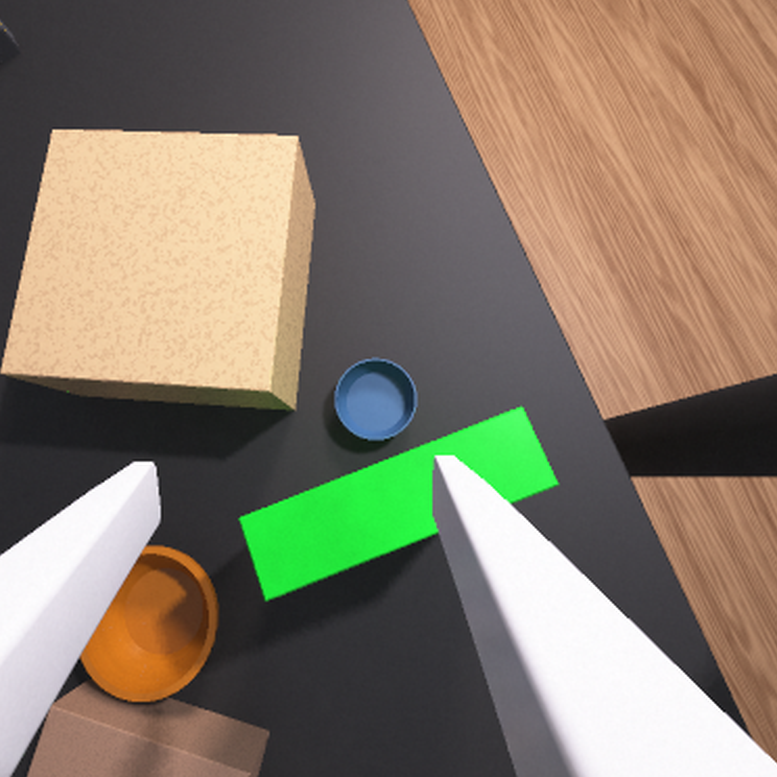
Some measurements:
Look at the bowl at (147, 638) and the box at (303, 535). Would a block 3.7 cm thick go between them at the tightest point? Yes
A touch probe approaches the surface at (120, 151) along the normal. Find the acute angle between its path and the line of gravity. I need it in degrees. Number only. 0
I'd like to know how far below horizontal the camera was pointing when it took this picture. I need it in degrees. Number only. 81
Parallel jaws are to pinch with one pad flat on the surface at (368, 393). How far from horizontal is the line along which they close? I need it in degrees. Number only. 90
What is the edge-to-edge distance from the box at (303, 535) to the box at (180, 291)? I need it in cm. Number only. 6.5
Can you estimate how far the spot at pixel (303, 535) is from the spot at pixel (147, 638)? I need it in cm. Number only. 22.9
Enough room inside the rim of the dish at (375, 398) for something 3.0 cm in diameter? Yes
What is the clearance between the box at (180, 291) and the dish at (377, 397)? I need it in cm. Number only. 3.2
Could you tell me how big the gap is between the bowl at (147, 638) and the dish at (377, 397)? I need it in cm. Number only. 13.7
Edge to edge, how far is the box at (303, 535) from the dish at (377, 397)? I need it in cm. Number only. 1.8
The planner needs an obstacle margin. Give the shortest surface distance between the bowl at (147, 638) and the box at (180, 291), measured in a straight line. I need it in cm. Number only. 10.3
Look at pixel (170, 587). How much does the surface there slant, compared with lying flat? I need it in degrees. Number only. 0
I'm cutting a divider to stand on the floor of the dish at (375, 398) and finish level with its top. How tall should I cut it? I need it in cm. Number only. 1.7
